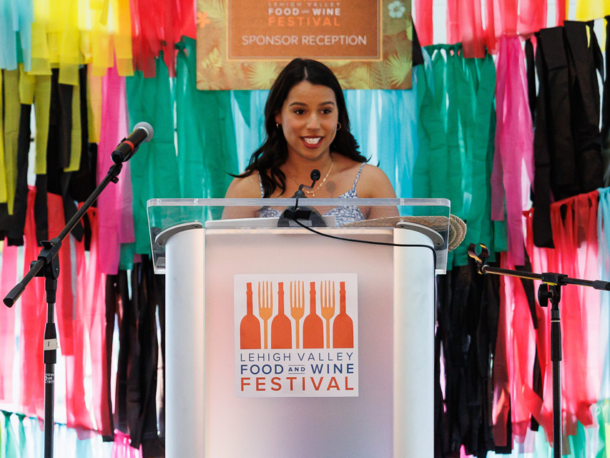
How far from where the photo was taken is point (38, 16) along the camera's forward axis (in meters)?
5.54

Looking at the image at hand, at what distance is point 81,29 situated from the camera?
18.4 feet

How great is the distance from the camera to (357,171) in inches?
216

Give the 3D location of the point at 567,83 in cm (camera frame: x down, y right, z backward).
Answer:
(-62, 113, -550)

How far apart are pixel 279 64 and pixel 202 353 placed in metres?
3.54

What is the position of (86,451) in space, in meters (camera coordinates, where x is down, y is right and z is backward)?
(0.96, -0.94, -5.53)

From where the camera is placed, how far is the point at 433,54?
5.78 m

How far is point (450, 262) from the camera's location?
217 inches

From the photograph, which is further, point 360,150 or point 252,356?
point 360,150

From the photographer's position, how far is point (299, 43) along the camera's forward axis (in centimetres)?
577

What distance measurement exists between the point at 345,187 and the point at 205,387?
10.2 ft

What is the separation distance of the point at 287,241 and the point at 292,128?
305cm

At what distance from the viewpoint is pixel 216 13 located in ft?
18.8

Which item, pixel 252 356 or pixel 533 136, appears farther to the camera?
pixel 533 136

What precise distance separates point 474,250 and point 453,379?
65.5 inches

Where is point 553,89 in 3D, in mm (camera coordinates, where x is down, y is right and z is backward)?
(-602, 1074, -5550)

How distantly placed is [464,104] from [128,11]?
1.53 metres

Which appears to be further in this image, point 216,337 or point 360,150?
point 360,150

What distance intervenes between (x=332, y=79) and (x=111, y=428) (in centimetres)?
176

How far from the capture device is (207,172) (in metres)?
5.64

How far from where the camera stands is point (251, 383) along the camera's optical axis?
7.75ft
